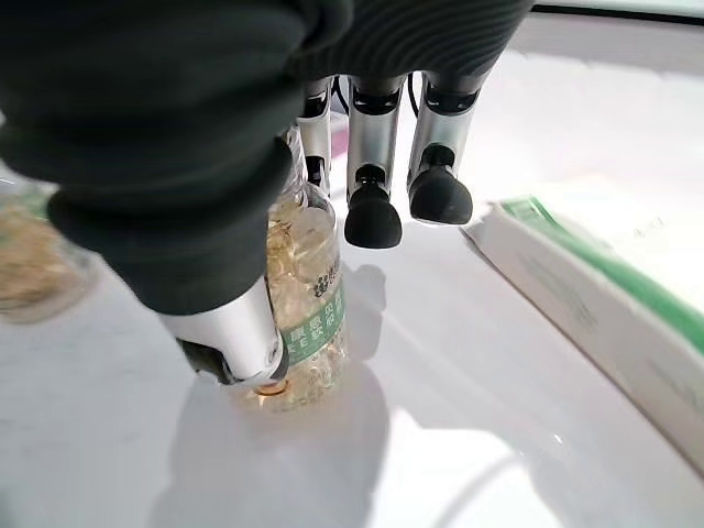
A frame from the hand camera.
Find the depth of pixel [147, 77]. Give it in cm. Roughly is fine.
From the viewpoint of this photo, pixel [147, 77] is 4 cm away.
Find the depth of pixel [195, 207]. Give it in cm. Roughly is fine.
From the viewpoint of this photo, pixel [195, 207] is 5 cm away.
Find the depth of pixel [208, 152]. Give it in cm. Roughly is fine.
From the viewpoint of this photo, pixel [208, 152] is 4 cm away.
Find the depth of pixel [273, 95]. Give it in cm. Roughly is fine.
From the viewpoint of this photo, pixel [273, 95] is 5 cm away.
